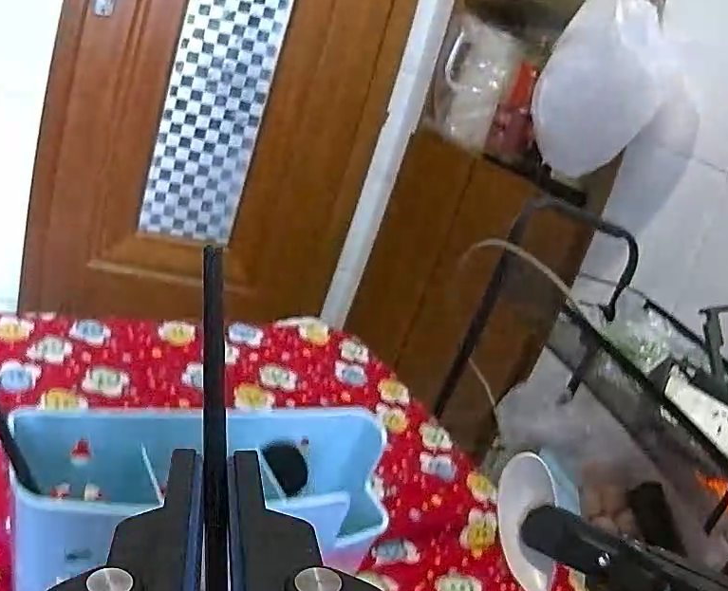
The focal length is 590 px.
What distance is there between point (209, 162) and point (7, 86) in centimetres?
56.7

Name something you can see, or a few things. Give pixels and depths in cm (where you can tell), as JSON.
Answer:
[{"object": "light blue utensil holder", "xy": [82, 526], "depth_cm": 19.1}, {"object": "wooden door", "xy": [233, 27], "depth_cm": 132.3}, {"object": "black spoon", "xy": [286, 469], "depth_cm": 29.7}, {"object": "white spoon", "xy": [523, 511], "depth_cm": 22.7}, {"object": "black wire rack", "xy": [670, 378]}]

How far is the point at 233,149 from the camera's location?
1458mm

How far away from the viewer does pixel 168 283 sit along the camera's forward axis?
1538 millimetres

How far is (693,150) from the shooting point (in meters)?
0.674

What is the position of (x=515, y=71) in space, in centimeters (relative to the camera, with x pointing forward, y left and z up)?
(119.2, -35.1, 47.9)

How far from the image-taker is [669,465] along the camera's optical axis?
40.4 cm

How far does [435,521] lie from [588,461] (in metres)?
0.300

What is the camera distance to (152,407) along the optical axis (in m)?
0.425

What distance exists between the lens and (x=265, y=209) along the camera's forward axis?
5.072ft

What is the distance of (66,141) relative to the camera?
129.4cm

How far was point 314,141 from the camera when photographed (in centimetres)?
151.2

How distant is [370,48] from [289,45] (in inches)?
8.43

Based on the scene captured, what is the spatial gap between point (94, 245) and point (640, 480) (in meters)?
1.367

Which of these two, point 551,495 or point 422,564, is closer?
point 551,495

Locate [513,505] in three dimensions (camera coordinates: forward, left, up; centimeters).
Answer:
(22.9, -6.6, -8.5)

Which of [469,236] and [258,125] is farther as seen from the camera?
[258,125]

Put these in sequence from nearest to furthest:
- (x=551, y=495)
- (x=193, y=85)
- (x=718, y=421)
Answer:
(x=551, y=495) < (x=718, y=421) < (x=193, y=85)
